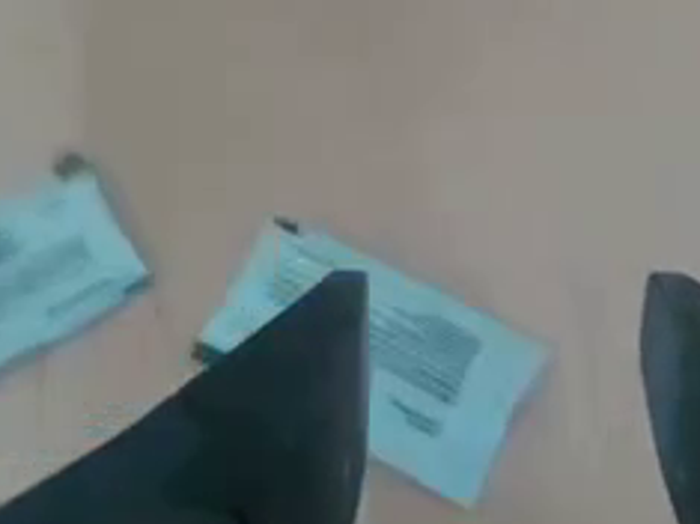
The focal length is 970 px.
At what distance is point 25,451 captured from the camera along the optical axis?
0.618 feet

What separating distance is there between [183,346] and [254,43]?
0.067 meters

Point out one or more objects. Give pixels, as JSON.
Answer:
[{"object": "sachet", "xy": [382, 355]}]

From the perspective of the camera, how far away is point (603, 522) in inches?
6.91

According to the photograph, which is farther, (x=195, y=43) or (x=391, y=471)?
(x=195, y=43)

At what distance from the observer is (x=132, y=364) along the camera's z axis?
19.2 centimetres

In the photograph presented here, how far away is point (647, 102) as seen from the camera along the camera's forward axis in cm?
19.8

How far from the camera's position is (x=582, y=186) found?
0.194 meters

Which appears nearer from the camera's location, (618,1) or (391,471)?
(391,471)

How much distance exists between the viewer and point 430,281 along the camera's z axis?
19.1 cm

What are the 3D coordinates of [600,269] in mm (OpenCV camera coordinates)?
(49, 1, 189)

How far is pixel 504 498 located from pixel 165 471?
121 mm

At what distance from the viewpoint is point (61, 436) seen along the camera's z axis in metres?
0.189

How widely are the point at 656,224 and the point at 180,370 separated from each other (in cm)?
9.7

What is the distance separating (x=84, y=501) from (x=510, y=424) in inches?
5.02

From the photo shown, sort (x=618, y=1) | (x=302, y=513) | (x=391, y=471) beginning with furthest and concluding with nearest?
(x=618, y=1)
(x=391, y=471)
(x=302, y=513)

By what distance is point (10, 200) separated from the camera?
20.3 centimetres

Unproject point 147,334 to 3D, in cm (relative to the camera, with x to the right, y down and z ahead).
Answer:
(-3.9, 1.4, 19.3)
